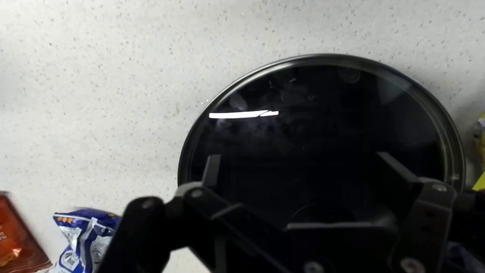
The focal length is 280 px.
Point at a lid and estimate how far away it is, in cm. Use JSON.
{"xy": [287, 152], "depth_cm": 29.2}
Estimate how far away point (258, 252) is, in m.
0.076
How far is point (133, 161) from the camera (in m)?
0.359
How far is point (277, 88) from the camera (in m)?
0.266
